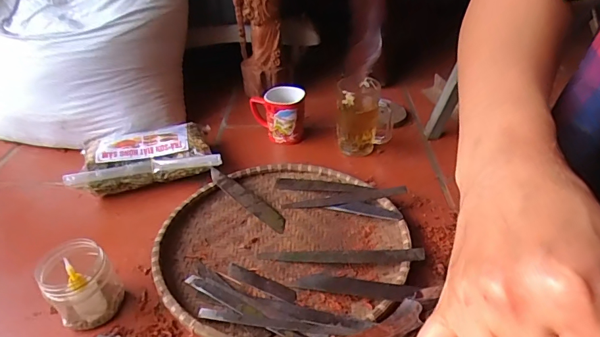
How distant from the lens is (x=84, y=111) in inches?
31.46

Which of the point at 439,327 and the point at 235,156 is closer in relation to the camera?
the point at 439,327

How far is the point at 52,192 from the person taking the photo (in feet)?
2.419

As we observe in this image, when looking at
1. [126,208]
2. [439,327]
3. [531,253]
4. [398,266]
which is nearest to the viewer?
[531,253]

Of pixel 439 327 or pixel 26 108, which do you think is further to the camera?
pixel 26 108

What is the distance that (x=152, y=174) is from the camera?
70.6cm

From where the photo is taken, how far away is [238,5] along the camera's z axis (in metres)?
0.921

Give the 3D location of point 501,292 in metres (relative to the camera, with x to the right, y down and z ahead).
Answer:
(0.076, 0.047, 0.161)

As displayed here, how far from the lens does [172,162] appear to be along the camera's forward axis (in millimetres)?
707

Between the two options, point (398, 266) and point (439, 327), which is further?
point (398, 266)

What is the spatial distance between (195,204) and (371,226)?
0.271 metres

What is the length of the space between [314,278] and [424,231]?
0.605 feet

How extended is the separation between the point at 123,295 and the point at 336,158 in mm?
438

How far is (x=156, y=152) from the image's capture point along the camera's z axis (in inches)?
27.96

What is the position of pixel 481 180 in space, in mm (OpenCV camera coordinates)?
(90, 6, 212)

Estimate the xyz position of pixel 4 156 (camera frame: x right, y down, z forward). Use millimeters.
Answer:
(-596, -25, 857)

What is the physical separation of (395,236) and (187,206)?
31.2 cm

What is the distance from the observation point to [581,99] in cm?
25.5

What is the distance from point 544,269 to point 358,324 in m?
0.337

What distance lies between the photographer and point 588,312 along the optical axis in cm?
14.6

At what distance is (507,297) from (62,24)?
90.0 cm

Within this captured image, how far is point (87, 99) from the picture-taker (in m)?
0.790

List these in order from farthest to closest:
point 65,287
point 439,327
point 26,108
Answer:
1. point 26,108
2. point 65,287
3. point 439,327
